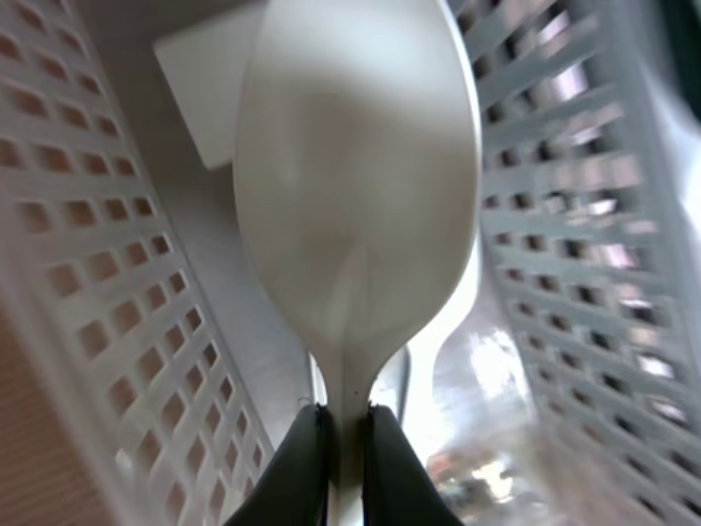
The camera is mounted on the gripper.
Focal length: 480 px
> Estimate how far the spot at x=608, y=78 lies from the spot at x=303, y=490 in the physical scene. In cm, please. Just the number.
9.1
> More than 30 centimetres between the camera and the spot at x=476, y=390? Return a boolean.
false
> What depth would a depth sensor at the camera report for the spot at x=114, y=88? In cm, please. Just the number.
15.9
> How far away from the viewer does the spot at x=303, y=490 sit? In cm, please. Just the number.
6.1
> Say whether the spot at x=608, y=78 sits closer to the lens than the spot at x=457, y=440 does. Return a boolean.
true
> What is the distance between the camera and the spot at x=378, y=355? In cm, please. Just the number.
8.7
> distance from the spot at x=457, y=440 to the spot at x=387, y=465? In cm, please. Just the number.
13.6
